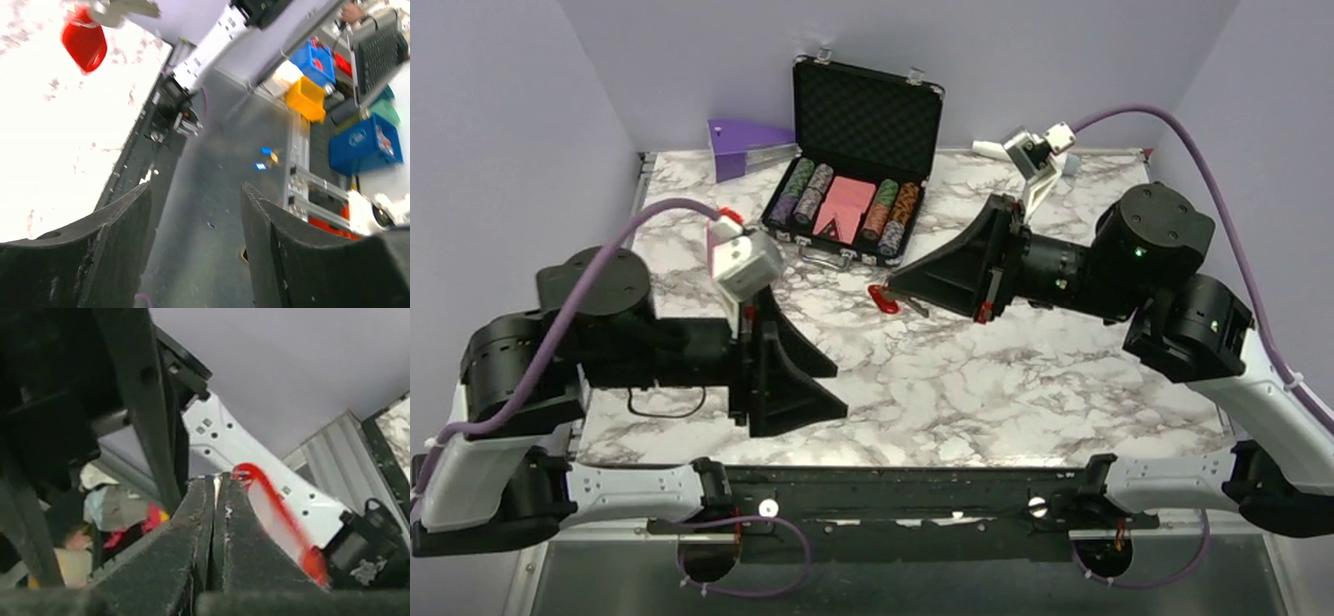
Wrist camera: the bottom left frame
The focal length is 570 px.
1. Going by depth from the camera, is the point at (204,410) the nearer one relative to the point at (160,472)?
No.
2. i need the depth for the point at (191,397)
57.7 cm.
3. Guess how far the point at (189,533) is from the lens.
10.8 cm.
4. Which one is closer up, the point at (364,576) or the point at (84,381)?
The point at (84,381).
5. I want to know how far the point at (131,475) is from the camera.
85.6 cm.
